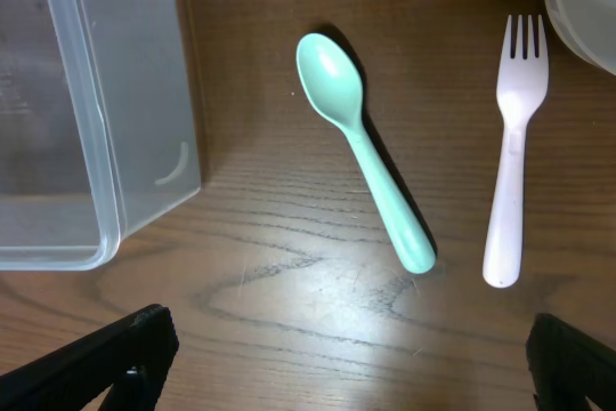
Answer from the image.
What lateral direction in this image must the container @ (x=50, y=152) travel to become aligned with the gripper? right
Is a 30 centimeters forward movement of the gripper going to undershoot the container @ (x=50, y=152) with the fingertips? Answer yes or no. no
